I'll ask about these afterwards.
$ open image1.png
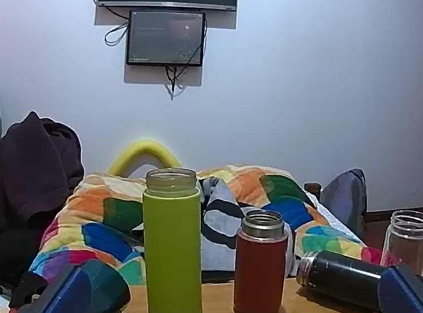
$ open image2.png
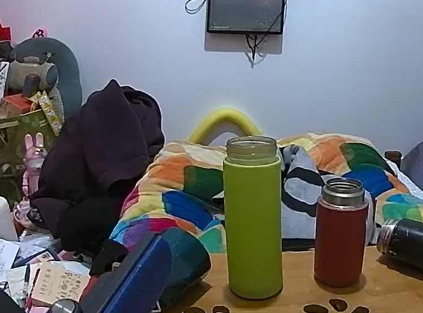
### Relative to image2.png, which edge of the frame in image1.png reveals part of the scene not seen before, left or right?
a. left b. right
b.

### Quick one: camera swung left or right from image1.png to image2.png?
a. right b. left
b.

